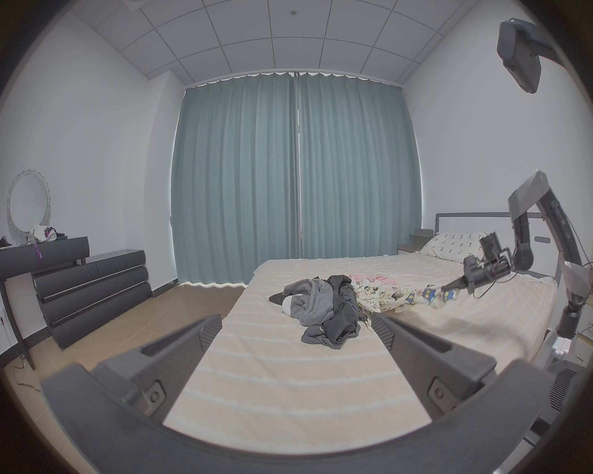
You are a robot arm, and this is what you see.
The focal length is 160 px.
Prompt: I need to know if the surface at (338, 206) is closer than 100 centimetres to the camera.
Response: no

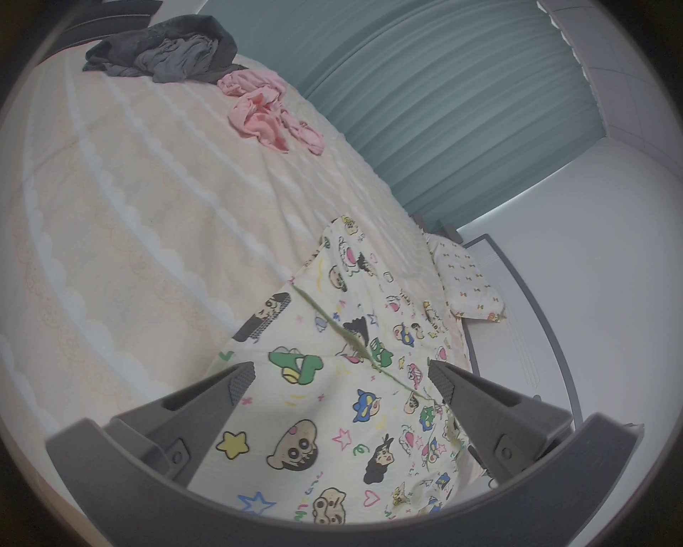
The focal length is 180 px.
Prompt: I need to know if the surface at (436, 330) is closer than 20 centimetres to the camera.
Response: no

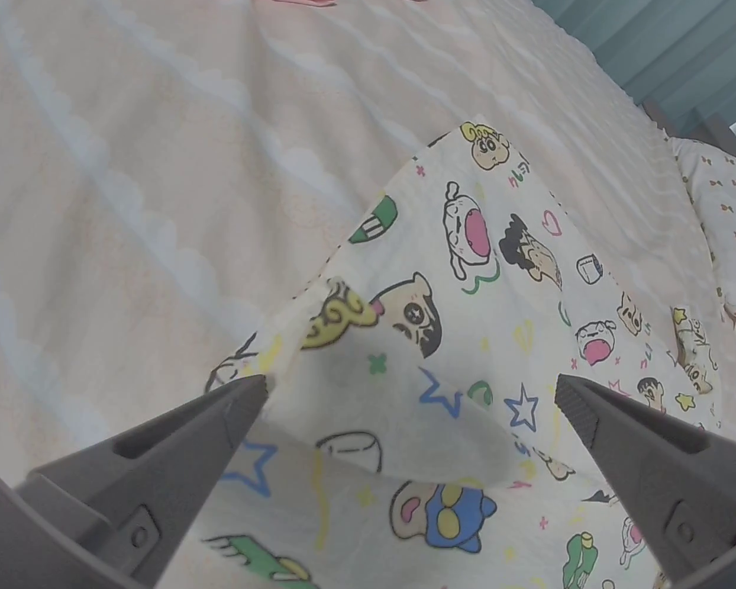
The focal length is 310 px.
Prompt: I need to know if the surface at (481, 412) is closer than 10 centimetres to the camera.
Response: no

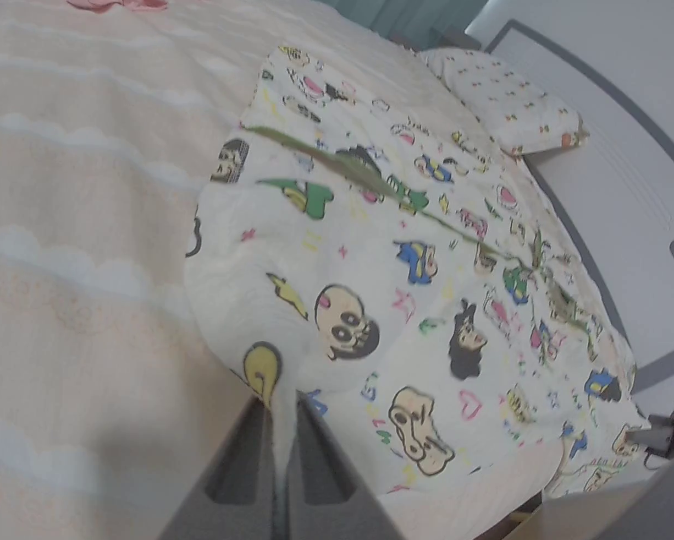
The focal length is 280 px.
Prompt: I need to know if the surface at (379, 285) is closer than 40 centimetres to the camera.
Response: yes

